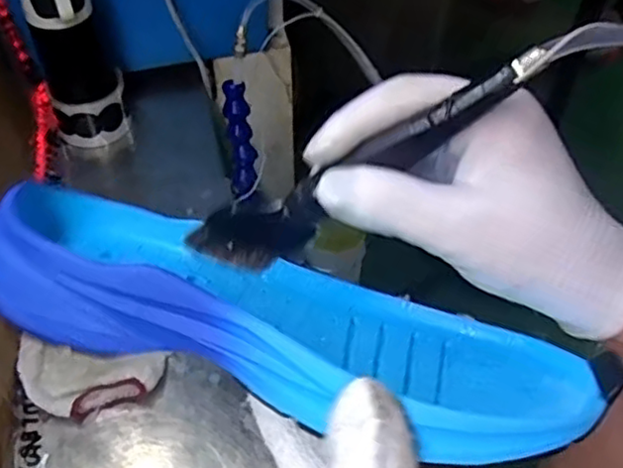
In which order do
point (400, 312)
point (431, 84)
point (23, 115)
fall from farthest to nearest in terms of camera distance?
point (23, 115) > point (400, 312) > point (431, 84)

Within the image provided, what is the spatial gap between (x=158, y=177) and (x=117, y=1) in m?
0.197

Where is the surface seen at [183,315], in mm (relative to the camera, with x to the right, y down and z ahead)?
(-46, 29, 234)

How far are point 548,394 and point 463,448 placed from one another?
48mm

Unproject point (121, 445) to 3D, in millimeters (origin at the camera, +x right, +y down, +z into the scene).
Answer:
(-146, 162, 504)

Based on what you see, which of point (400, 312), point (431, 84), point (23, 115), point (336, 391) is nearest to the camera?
point (336, 391)

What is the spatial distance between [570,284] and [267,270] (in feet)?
0.406

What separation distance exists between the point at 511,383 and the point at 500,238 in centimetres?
5.7

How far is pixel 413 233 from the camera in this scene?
0.241 metres

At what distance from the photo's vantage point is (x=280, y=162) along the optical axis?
3.258 ft

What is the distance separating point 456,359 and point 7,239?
17.9 centimetres

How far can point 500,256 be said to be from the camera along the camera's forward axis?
23.8 cm

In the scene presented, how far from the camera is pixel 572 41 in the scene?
8.62 inches

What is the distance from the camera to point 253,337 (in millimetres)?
231

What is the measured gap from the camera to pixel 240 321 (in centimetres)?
23.1

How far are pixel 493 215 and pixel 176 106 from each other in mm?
625

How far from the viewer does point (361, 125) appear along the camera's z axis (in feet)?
0.819

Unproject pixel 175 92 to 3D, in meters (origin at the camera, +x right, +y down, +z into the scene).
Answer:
(-0.169, -0.176, 0.816)

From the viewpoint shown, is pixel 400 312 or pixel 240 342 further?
pixel 400 312

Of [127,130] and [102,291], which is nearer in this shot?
[102,291]

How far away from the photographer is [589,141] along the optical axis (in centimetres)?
210.2

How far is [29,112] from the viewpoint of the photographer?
736 millimetres
